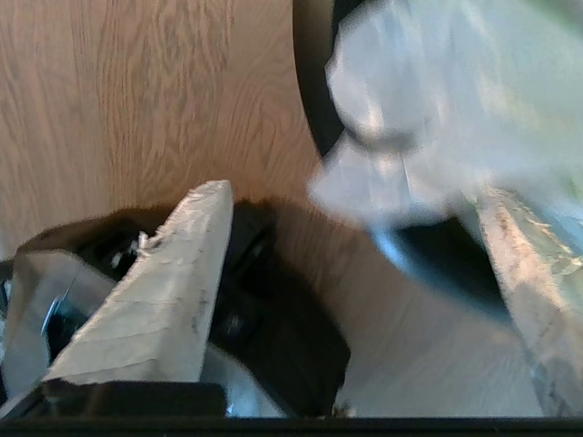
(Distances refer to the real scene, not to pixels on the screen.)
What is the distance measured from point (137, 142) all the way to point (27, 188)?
15.72 inches

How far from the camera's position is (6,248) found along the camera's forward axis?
107.4 centimetres

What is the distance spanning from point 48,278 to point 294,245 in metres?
0.317

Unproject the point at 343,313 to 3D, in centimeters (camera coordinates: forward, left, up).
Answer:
(62.7, -8.4, -15.4)

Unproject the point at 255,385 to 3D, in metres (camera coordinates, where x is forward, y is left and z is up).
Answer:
(0.408, 0.036, -0.173)

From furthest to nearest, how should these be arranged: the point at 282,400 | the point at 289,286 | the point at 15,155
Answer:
the point at 15,155 > the point at 289,286 > the point at 282,400

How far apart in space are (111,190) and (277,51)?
45.0 cm

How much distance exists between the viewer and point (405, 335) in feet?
1.940

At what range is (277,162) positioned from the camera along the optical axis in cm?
54.7

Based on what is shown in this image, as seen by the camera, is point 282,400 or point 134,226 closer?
point 282,400

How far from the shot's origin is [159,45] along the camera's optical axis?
543mm

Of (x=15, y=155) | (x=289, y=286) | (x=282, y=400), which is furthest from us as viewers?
(x=15, y=155)

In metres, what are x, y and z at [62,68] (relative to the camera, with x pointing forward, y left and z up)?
(0.649, 0.360, 0.237)

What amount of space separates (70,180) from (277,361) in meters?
0.592

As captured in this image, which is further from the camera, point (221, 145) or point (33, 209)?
point (33, 209)

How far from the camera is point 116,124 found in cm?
65.7

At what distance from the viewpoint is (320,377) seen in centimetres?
49.8

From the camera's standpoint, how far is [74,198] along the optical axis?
0.823 metres

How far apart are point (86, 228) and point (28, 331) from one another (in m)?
0.198

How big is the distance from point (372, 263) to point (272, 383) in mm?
222

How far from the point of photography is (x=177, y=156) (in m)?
0.630

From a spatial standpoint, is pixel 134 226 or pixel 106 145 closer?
pixel 134 226

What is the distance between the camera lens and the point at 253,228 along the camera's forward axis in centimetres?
55.9
